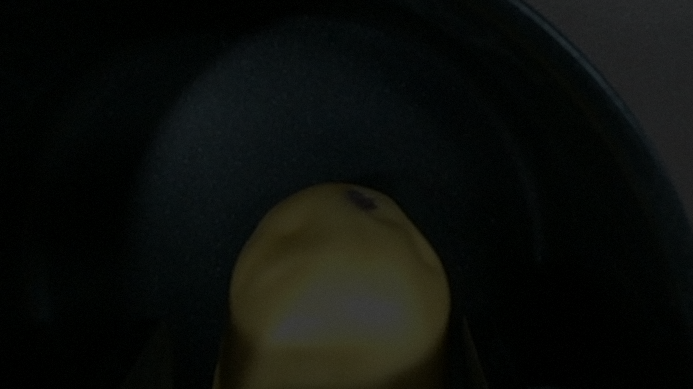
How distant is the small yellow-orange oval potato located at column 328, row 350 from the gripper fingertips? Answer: 0.026m.
